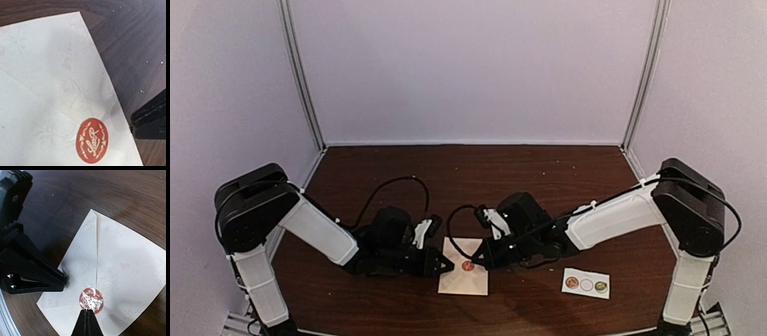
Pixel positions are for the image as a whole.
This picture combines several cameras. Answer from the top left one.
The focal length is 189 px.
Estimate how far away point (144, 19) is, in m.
0.25
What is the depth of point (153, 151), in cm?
18.2
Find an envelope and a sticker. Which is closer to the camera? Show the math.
Envelope: pixel (21, 91), depth ≈ 9.4 cm
Sticker: pixel (92, 141), depth ≈ 12.1 cm
Compare the depths: 9.4 < 12.1
Closer: envelope
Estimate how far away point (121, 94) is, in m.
0.16
